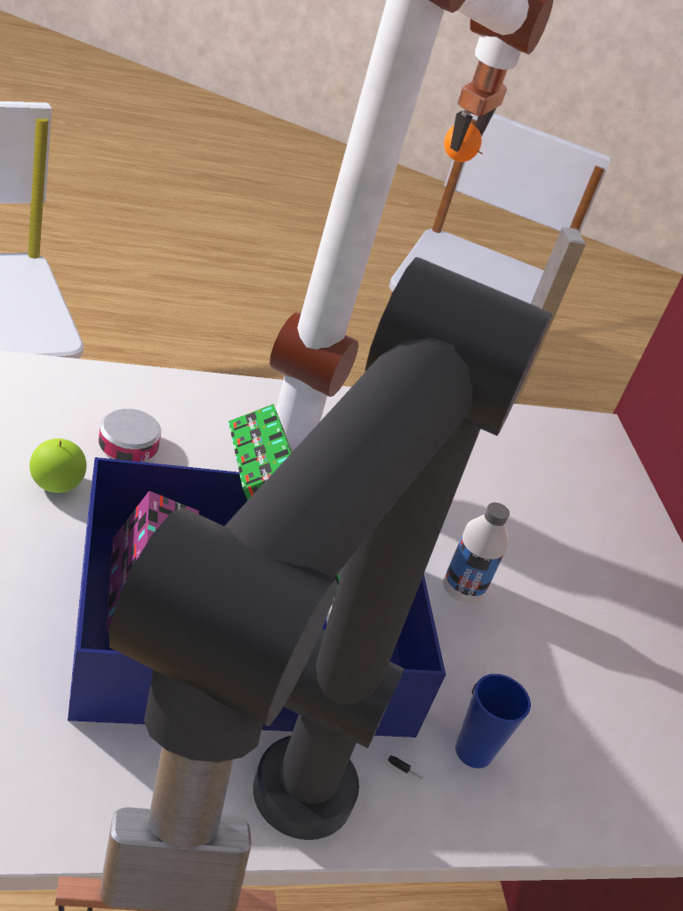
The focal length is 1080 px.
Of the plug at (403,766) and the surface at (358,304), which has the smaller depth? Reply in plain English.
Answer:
In this photo, of the plug at (403,766) and the surface at (358,304), the one closer to the camera is the plug at (403,766).
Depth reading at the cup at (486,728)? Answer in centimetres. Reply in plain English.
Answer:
The cup at (486,728) has a depth from the camera of 120 cm.
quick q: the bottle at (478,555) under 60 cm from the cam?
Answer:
no
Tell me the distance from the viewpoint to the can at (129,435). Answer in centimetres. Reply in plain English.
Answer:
The can at (129,435) is at a depth of 150 cm.
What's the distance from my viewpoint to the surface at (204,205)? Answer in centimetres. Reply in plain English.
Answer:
The photo places the surface at (204,205) at a depth of 401 cm.
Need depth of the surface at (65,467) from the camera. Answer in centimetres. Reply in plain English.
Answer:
Along the camera's viewing axis, the surface at (65,467) is 140 cm out.
